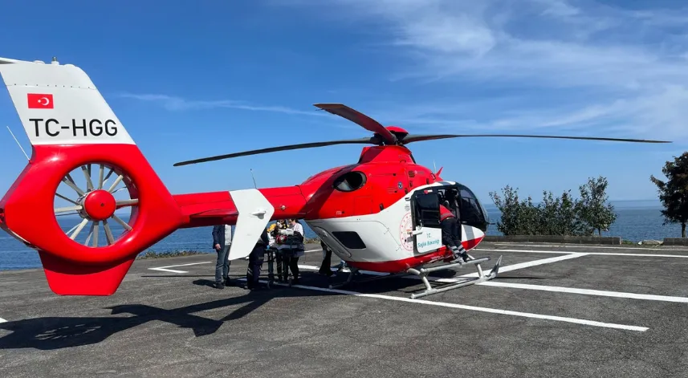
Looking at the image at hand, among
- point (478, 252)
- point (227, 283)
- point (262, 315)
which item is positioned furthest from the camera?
point (478, 252)

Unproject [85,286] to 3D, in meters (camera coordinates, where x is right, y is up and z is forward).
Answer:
(-3.61, -1.37, 6.71)

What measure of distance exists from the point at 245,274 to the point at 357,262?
5225 mm

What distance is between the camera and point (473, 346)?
645 cm

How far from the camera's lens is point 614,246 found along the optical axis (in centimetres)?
1948

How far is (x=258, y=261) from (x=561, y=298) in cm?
673

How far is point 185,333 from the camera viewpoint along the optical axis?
24.7ft

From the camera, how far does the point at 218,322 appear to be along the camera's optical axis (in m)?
8.24

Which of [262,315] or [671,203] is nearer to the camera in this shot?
[262,315]

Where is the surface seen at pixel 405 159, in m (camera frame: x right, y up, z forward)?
(1.40, 0.67, 10.90)

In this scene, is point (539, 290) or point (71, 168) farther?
point (539, 290)

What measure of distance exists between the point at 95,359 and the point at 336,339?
10.6 feet

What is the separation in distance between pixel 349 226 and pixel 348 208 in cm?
38

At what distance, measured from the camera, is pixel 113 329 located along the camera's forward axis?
312 inches

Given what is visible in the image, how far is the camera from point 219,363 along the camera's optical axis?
6031mm

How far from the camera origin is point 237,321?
826 centimetres

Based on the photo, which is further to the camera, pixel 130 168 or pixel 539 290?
pixel 539 290

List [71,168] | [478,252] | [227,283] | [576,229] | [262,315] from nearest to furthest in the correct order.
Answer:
[71,168]
[262,315]
[227,283]
[478,252]
[576,229]

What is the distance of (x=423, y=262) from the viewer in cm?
1044

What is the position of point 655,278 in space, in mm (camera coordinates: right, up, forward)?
(7256, -2095, 11203)

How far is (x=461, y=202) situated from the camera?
38.6 feet

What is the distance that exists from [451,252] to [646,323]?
4.24 m

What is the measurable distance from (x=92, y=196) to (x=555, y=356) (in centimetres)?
642
